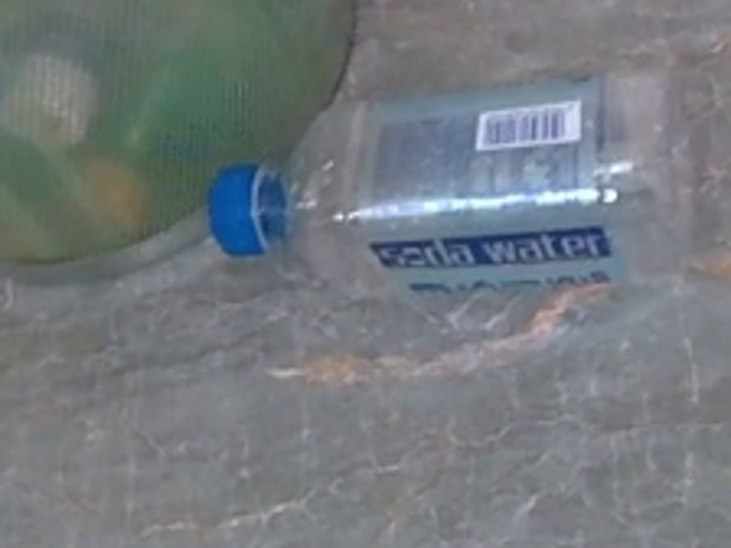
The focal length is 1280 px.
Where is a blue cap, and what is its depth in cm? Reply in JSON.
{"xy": [246, 197], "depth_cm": 44.1}
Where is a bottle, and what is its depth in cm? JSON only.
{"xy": [553, 181], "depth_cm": 38.2}
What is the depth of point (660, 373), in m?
0.396
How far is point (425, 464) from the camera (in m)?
0.408
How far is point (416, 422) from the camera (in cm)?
41.8
